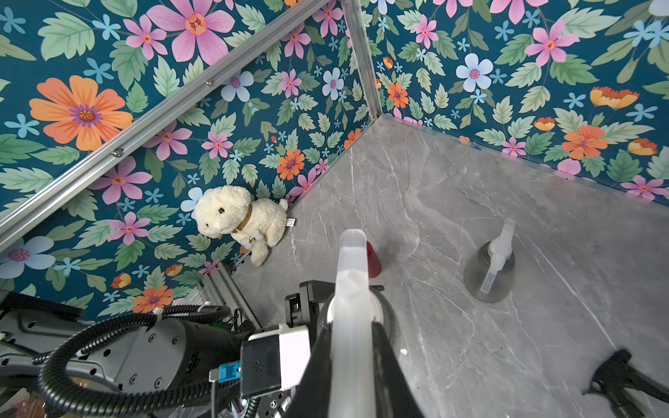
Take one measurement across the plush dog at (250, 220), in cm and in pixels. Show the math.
Physical span ≈ 22.5 cm
Edge pixels: (204, 193), (280, 238)
Span in the image = √((280 - 204)² + (238 - 193)²) = 88 px
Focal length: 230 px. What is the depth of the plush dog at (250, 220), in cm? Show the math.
Distance = focal length · physical span / span in the image = 230 · 22.5 / 88 = 58.8 cm
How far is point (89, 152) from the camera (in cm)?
42.8
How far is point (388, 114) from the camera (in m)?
0.843
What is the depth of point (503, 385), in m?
0.388
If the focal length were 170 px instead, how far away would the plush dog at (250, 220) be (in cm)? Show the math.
Distance = focal length · physical span / span in the image = 170 · 22.5 / 88 = 43.5 cm
